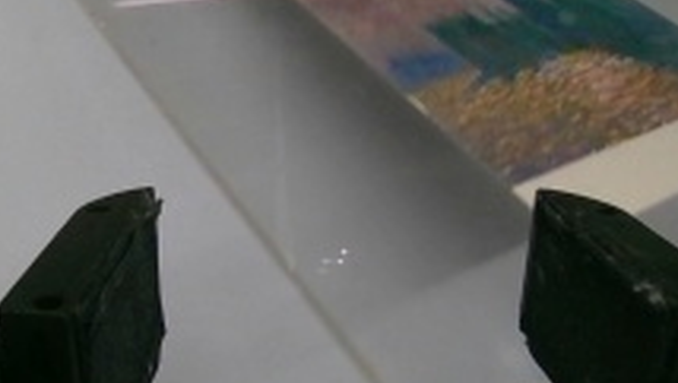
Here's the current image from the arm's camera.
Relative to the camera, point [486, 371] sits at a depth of 21cm.
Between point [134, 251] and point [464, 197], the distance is 18cm.
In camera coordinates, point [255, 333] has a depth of 20cm.
